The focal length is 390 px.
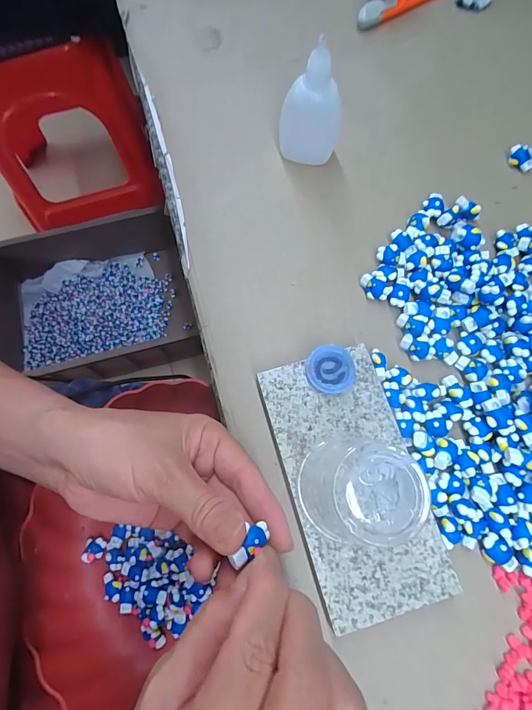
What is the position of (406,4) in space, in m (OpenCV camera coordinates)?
(0.135, -0.340, 0.370)

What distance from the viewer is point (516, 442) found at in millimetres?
245

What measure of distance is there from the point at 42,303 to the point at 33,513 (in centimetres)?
82.8

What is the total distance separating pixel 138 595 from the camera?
0.324 meters

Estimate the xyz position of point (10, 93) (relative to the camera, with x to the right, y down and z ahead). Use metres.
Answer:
(-0.476, -0.487, 0.694)

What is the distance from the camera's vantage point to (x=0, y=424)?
216 mm

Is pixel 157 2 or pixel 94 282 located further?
pixel 94 282

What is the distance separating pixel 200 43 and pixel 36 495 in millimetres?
439

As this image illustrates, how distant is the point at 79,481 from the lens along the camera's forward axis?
0.196 m

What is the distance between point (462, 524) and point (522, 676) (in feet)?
0.264

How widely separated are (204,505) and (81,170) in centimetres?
136.2

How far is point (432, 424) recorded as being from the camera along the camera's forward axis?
0.247 metres

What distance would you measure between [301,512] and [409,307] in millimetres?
155

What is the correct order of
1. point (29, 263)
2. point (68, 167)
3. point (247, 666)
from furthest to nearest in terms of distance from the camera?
point (68, 167) → point (29, 263) → point (247, 666)

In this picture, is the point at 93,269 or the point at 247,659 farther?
the point at 93,269

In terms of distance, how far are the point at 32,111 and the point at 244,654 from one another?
1.380 meters

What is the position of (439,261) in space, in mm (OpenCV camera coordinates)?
(123, -67, 278)

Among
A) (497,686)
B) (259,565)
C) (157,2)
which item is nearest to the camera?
(259,565)

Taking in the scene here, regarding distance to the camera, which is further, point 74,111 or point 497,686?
point 74,111

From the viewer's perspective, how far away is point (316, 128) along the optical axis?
283 millimetres

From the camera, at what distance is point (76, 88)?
71.7cm

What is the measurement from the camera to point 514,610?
0.763 feet

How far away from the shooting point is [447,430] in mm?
250
